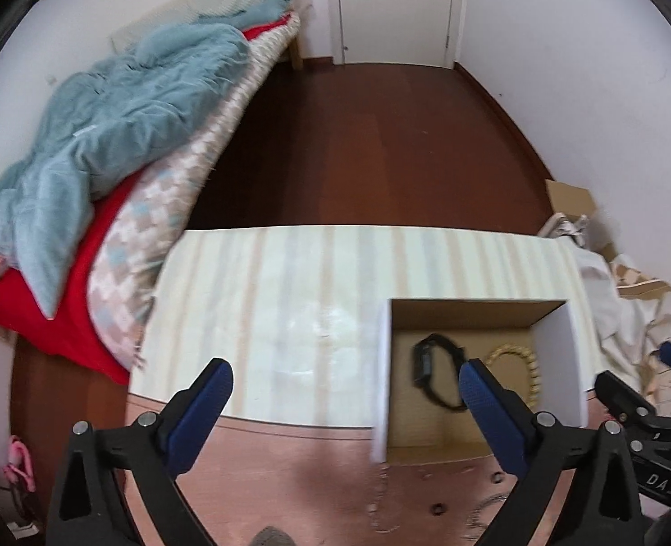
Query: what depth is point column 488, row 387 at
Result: Around 8.0 centimeters.
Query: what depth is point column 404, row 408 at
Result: Around 22.4 centimeters.
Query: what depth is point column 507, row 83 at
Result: Around 102.7 centimeters.
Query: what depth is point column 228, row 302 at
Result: Around 29.2 centimeters.
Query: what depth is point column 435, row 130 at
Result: Around 115.7 centimeters.
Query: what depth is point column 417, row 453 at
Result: Around 17.9 centimeters.
